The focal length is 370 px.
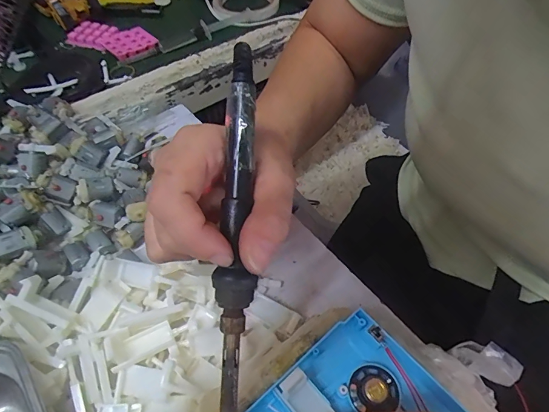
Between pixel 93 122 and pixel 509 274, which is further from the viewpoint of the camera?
pixel 93 122

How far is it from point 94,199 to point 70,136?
0.08m

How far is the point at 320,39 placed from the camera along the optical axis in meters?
0.36

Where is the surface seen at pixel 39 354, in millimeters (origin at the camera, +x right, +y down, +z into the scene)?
(-150, 95, 236)

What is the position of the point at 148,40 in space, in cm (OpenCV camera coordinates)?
(-16.5, -21.7, 48.5)

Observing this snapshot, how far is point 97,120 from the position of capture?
380 millimetres

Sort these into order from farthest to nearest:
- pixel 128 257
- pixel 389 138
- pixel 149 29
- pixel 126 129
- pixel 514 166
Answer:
pixel 389 138
pixel 149 29
pixel 126 129
pixel 128 257
pixel 514 166

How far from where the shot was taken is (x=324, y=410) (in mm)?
203

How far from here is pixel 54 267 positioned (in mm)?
279

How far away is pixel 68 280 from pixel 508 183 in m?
0.30

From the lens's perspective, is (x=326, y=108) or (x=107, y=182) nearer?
(x=107, y=182)

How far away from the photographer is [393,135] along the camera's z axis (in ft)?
3.62

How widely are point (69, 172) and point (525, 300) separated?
407 millimetres

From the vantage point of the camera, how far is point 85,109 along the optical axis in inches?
15.50

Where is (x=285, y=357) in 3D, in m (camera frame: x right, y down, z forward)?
(0.007, 0.091, 0.222)

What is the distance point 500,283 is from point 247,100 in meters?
0.28

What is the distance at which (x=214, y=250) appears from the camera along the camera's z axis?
17.0 centimetres

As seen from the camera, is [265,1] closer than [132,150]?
No

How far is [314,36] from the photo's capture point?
36.2 cm

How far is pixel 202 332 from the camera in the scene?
0.25 m

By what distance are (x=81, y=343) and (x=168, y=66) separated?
13.03 inches

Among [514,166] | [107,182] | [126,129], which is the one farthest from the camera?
[126,129]

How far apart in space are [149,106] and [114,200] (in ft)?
0.44
